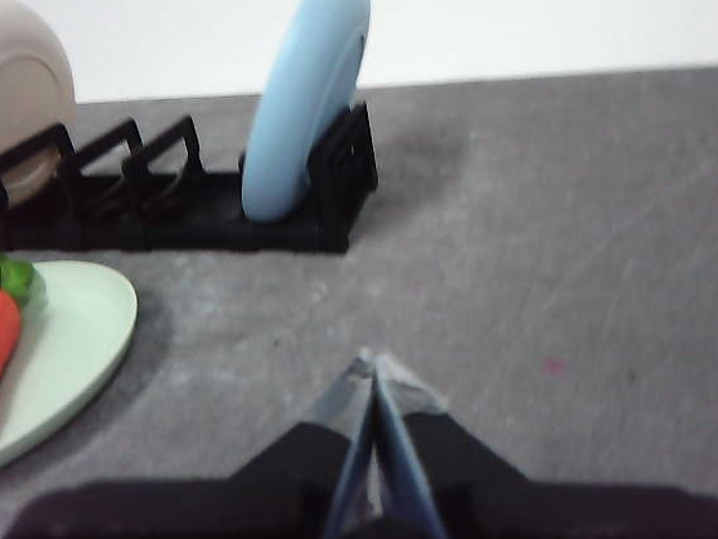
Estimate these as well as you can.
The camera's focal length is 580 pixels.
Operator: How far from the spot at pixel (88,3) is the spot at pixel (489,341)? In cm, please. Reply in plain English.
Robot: Straight line: 77.5cm.
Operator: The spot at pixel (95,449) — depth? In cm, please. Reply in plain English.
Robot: It's 30.1cm away.
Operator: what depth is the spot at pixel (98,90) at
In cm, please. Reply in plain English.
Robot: Its depth is about 88.0cm.
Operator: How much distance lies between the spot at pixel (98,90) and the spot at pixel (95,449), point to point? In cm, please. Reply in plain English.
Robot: Roughly 72.8cm in a straight line.
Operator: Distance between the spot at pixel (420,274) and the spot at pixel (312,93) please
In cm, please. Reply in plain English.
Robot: Somewhere around 13.5cm.
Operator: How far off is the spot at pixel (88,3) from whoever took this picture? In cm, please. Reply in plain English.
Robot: The camera is 80.7cm from the spot at pixel (88,3).
